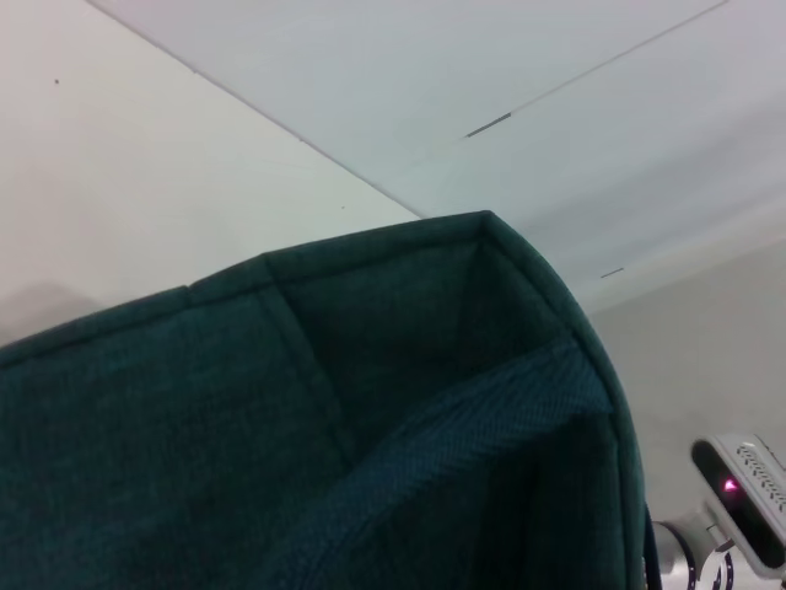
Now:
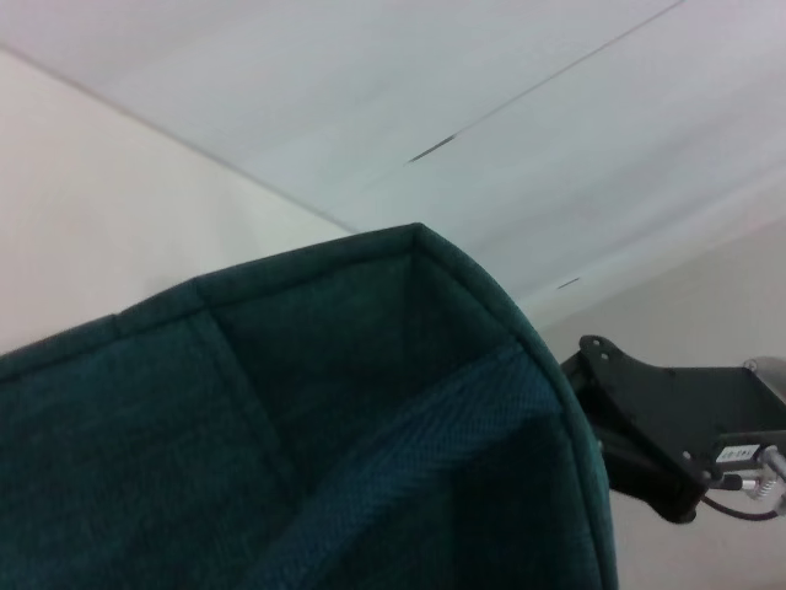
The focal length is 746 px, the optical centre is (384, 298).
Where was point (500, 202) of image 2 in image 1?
[551, 185]
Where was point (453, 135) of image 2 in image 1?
[510, 113]
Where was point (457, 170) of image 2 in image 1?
[511, 149]
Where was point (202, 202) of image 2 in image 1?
[262, 164]
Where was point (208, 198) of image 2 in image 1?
[267, 161]
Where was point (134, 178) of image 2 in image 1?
[201, 136]
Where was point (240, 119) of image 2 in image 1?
[303, 85]
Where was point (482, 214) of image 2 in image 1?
[531, 196]
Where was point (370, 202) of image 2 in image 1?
[421, 176]
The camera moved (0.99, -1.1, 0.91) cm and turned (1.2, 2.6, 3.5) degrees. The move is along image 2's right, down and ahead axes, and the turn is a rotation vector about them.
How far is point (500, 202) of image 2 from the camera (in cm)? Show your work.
Match in image 1: (551, 185)
Lens distortion: small
Corrected for the turn = (551, 185) rotated by (-1.2, -2.6, -3.5) degrees = (509, 193)
Shift in x = 509 - 500 = 9 px, too small to triangulate
Depth by eye ≈ 82.7 cm
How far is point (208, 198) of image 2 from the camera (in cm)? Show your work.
Match in image 1: (267, 161)
Lens distortion: small
Corrected for the turn = (267, 161) rotated by (-1.2, -2.6, -3.5) degrees = (225, 184)
Shift in x = 225 - 208 = 17 px
Pixels from centre = 225 - 384 = -159 px
Depth = (focal length * move right - pixels from centre * move ahead) / shift = (746 * 0.99 - (-159) * 0.91) / 17 = (738.54 - (-144.69)) / 17 = 883.23 / 17 = 52.0 cm
